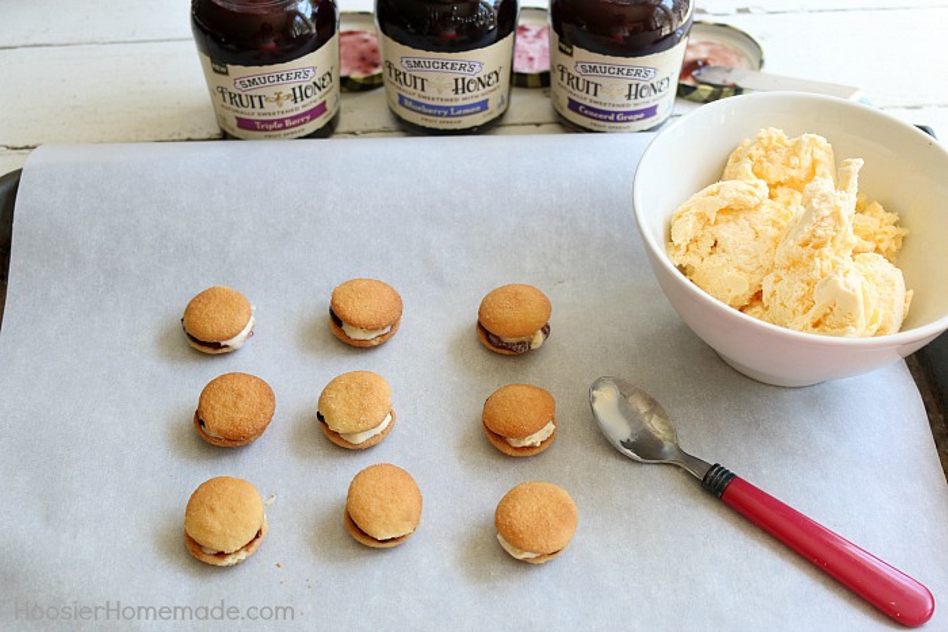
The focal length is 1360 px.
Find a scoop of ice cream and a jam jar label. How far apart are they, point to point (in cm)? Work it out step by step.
Scoop of ice cream: at (795, 240), depth ≈ 63.6 cm
Jam jar label: at (275, 95), depth ≈ 76.8 cm
Offset in the image plane ≈ 27.7 cm
Depth offset = 76.8 − 63.6 = 13.2 cm
Total distance = √(offset in the image plane² + depth offset²) = √(27.7² + 13.2²) = 30.7 cm
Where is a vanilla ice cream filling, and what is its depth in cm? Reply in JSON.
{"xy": [239, 552], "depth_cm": 62.1}
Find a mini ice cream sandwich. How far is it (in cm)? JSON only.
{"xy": [224, 521], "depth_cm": 61.7}
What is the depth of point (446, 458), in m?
0.664
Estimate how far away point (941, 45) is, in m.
0.904
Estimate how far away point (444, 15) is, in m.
0.738
